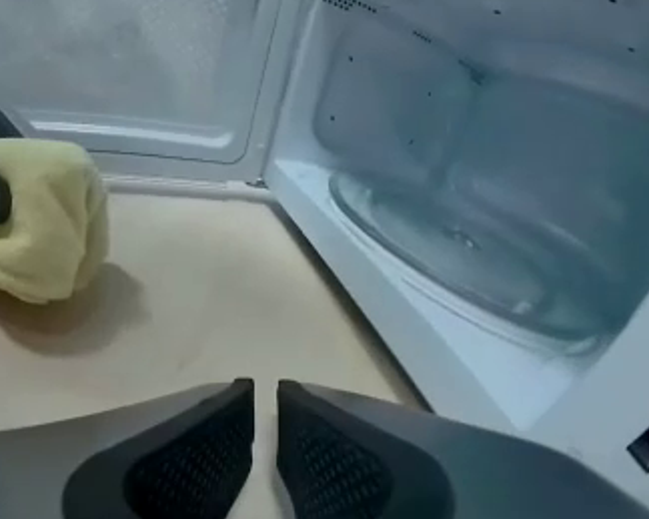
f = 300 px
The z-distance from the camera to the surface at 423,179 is 41.9 cm.
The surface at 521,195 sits 35.3 cm from the camera.
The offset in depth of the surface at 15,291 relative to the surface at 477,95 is -27.6 cm.
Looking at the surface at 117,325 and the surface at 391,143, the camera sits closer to the surface at 117,325.
